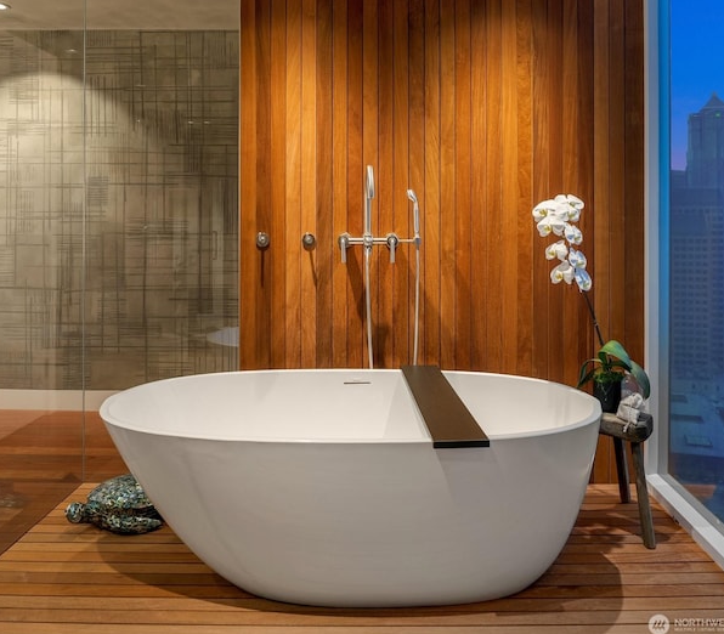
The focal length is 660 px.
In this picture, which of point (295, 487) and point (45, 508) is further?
point (45, 508)

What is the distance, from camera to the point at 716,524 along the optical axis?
2.36 metres

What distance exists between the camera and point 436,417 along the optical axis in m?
1.88

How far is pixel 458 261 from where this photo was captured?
302cm

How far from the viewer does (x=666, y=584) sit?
6.70ft

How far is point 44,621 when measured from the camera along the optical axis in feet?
5.97

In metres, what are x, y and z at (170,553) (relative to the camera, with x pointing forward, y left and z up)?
(2.26, 0.65, -0.80)

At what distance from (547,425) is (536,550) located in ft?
2.37

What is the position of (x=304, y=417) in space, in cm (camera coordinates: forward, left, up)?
(280, 24, -42)

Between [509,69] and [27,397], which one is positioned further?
[509,69]

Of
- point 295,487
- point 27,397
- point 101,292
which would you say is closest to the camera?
point 295,487

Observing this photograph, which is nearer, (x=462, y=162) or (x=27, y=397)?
(x=27, y=397)

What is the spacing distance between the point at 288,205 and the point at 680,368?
1821 mm

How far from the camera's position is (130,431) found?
1804mm

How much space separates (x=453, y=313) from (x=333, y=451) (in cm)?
151

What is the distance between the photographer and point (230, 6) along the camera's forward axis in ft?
9.80

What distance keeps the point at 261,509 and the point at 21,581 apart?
3.01ft

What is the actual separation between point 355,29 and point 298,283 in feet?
3.87

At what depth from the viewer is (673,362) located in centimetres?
281

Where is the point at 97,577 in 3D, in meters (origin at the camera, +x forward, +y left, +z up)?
(2.08, 0.82, -0.81)

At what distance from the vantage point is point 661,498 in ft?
8.99

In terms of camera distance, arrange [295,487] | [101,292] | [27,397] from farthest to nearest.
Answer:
[101,292] → [27,397] → [295,487]

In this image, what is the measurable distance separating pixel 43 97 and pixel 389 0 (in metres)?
1.54
